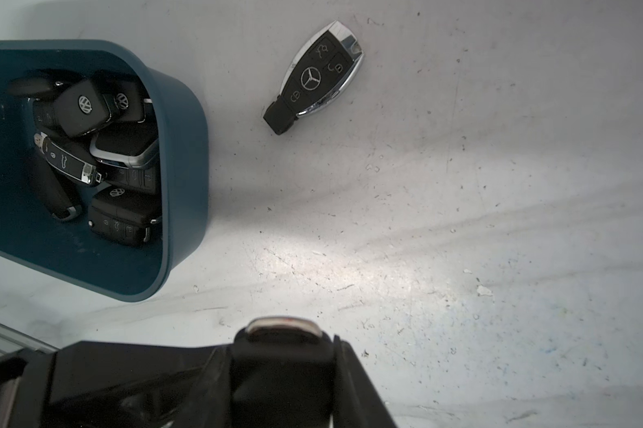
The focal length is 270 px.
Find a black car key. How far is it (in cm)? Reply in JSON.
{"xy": [123, 213], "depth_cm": 24.1}
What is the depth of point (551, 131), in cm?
15.2
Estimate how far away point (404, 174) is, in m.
0.18
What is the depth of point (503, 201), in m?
0.17
